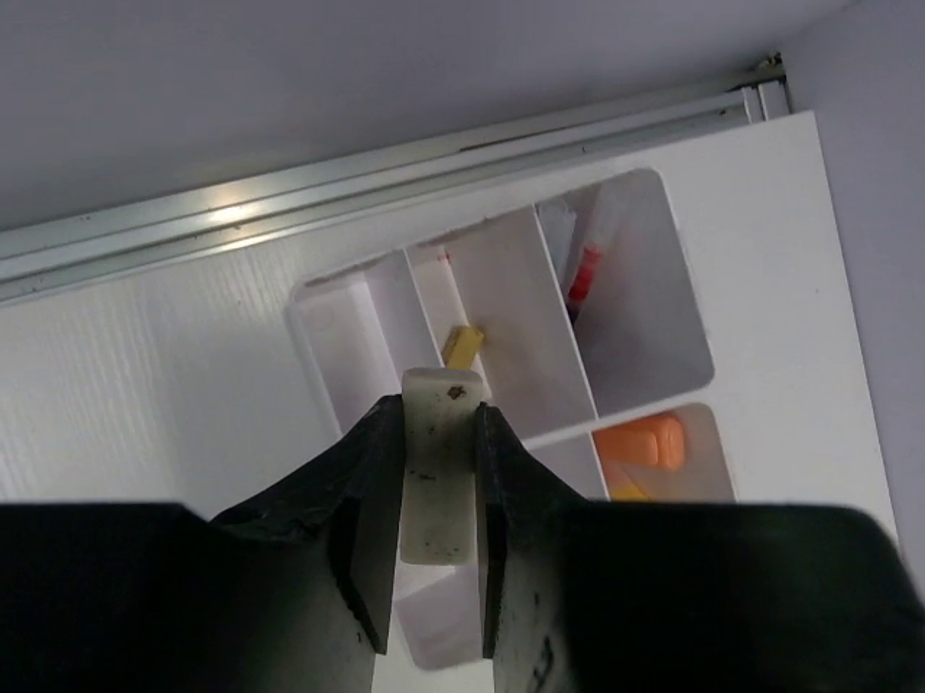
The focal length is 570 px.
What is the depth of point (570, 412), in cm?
24.8
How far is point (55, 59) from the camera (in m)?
0.168
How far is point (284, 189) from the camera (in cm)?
32.1
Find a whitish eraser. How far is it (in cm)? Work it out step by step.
Pixel: (441, 397)
Opposite edges: (440, 564), (442, 369)
Size in pixels = √((442 - 440)² + (564 - 369)²) = 195 px
True size ≈ 5.1 cm
Distance from the camera = focal length × true size / size in pixels = 570 × 5.1 / 195 = 14.9 cm
